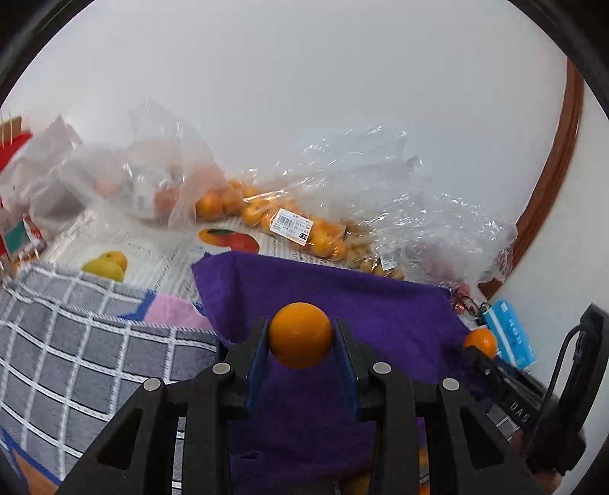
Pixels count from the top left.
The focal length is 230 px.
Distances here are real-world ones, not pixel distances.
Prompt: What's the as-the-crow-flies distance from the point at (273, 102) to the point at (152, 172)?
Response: 23.2 centimeters

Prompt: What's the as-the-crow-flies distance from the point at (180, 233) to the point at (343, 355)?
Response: 26.2 centimeters

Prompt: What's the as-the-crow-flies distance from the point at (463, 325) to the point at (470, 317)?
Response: 13.3 centimeters

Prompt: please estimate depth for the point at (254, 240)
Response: 32.0 centimeters

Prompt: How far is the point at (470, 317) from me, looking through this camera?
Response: 36.9 centimeters

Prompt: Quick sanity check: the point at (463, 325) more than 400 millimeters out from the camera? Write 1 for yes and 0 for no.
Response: 0

